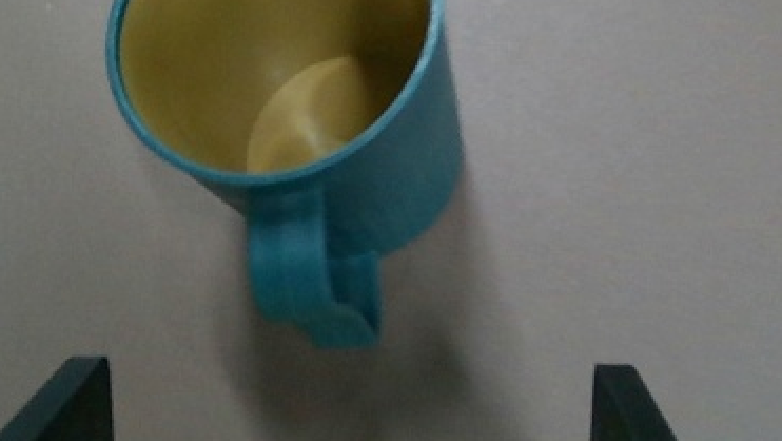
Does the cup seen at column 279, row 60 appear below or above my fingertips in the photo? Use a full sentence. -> In the photo, the cup seen at column 279, row 60 is above the fingertips.
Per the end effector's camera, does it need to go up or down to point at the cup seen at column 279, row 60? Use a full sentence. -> To point straight at the cup seen at column 279, row 60, the robot's hand shifts in its camera picture up.
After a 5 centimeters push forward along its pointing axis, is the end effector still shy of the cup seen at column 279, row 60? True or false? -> true
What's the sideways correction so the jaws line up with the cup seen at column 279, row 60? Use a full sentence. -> Measured left/right from the fingertips, the cup seen at column 279, row 60 sits 3.2 centimeters left.
